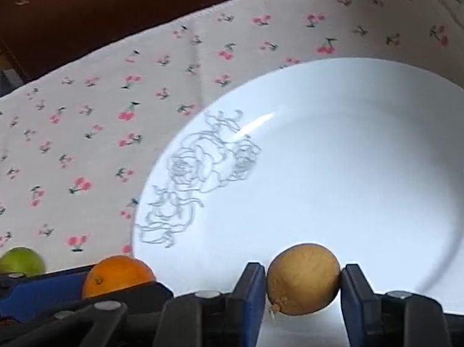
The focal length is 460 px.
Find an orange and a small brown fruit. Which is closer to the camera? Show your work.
Orange: at (114, 273), depth ~ 16.5 cm
Small brown fruit: at (304, 273), depth ~ 14.1 cm
Depths: 14.1 < 16.5
Closer to the camera: small brown fruit
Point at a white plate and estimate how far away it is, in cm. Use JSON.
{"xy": [376, 160], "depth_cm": 24.8}
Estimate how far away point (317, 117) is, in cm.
27.5
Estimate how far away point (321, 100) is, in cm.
28.0
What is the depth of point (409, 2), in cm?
29.6
